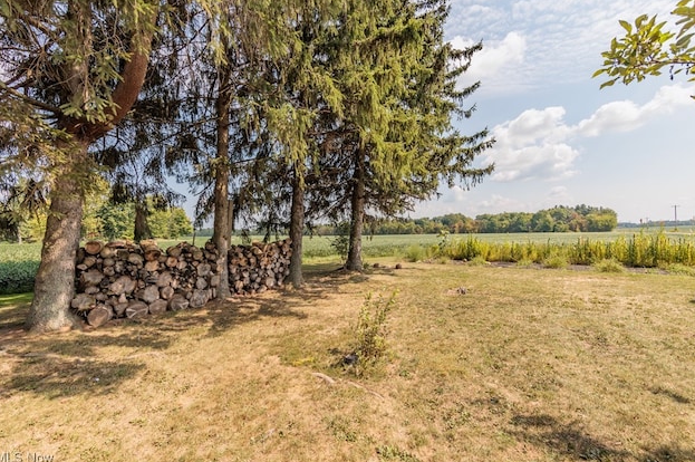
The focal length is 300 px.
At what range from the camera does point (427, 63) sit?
8768mm

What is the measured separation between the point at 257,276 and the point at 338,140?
3.99 metres

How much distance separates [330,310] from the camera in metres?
5.73

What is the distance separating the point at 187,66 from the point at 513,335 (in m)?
6.86

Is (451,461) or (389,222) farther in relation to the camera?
(389,222)

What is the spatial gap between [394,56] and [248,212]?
14.9ft

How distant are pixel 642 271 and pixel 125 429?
1356cm

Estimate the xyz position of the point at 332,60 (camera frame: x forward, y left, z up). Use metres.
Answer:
(5.90, 0.29, 3.35)

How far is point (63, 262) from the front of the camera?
4.53 m

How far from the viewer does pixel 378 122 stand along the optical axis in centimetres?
578

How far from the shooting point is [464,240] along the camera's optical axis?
14.9 metres

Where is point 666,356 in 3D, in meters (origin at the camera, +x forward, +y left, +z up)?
(3.51, -3.78, -1.49)

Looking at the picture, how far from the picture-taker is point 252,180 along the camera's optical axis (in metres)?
5.68

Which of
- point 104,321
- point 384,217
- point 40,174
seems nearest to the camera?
point 40,174

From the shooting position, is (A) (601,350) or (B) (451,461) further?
(A) (601,350)

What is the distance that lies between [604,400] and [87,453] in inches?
168

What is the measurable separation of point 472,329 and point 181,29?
6484mm

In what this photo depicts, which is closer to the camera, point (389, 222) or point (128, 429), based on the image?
point (128, 429)

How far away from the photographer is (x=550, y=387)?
294cm

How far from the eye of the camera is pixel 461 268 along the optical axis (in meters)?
11.2

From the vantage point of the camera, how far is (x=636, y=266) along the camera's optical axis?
10.7 metres

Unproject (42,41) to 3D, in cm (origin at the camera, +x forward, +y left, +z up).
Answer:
(340, 345, 214)

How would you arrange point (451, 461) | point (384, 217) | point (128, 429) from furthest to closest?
1. point (384, 217)
2. point (128, 429)
3. point (451, 461)
